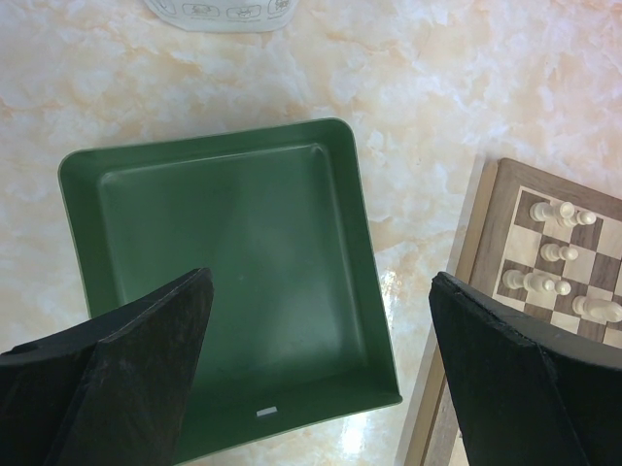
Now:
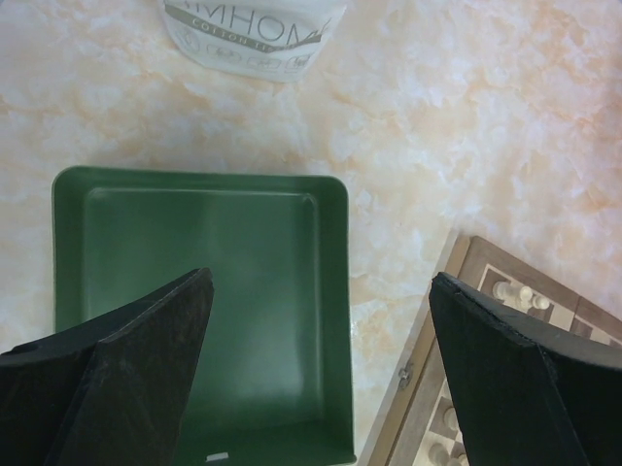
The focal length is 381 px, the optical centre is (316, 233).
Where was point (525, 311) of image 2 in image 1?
[570, 232]
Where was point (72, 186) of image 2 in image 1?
[80, 175]
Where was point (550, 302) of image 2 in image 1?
[598, 216]
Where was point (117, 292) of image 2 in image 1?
[146, 271]
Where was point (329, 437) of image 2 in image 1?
[375, 382]
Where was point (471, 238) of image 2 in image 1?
[499, 161]
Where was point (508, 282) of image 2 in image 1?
[547, 202]
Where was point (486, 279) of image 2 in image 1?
[521, 202]
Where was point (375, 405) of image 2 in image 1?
[420, 347]
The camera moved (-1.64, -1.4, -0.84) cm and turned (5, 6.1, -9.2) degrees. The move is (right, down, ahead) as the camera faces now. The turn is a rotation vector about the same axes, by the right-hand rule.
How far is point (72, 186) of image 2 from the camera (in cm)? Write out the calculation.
Same point in image 1: (80, 175)
Lens distortion: small
With the camera's turn undone = (80, 175) rotated by (-5, -6.1, 9.2) degrees = (35, 163)
Parallax in x = 35 - 72 = -37 px
Pixels from centre = 35 - 316 = -281 px
Depth = (focal length · move right - pixels from centre · move ahead) / parallax = (381 · (-1.64) - (-281) · (-0.84)) / (-37) = (-624.84 - 236.04) / (-37) = -860.88 / (-37) = 23.3 cm
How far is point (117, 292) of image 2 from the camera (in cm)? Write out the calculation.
Same point in image 1: (146, 271)
Lens distortion: small
With the camera's turn undone = (146, 271) rotated by (-5, -6.1, 9.2) degrees = (86, 275)
Parallax in x = 86 - 117 = -31 px
Pixels from centre = 86 - 316 = -230 px
Depth = (focal length · move right - pixels from centre · move ahead) / parallax = (381 · (-1.64) - (-230) · (-0.84)) / (-31) = (-624.84 - 193.2) / (-31) = -818.04 / (-31) = 26.4 cm
